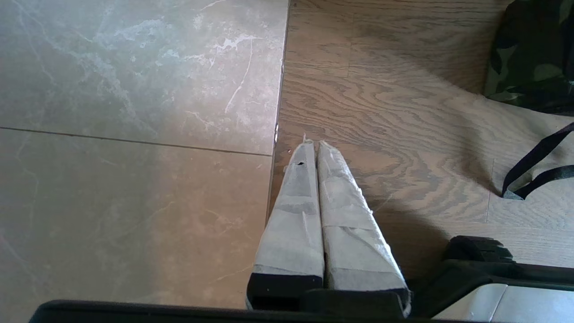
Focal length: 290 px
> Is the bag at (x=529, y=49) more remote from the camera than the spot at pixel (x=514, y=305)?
Yes.
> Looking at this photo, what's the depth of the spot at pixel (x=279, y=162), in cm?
58.8 centimeters.
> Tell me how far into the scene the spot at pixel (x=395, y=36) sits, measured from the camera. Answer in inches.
Looks like 22.8 inches.
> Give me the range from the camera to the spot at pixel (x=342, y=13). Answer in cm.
The depth is 58.0 centimeters.
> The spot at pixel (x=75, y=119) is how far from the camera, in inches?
23.1 inches, roughly.
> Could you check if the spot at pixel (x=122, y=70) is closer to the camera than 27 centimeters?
No.
